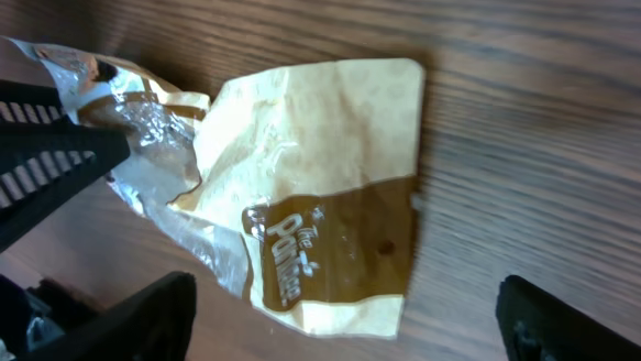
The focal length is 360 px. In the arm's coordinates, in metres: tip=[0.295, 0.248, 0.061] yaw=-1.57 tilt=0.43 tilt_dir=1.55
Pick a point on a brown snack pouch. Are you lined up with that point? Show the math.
Brown snack pouch: at (306, 141)
Spot straight below the gripper: (411, 192)
Error right in the picture: about -0.036 m
Error up in the picture: about 0.024 m
Picture right, in the arm's axes = (cos(yaw), sin(yaw)) = (cos(-1.57), sin(-1.57)) = (0.001, -1.000)
Picture up, in the arm's axes = (-sin(yaw), cos(yaw)) = (1.000, 0.001)
Move = error right * picture right + error up * picture up = -0.036 * (0.001, -1.000) + 0.024 * (1.000, 0.001) = (0.024, 0.036) m
New position = tip + move = (0.295, 0.248) + (0.024, 0.036) = (0.319, 0.284) m
Length of the move = sqrt(0.024^2 + 0.036^2) = 0.043 m
Lined up (within 0.02 m)? 0.043 >= 0.02, so no
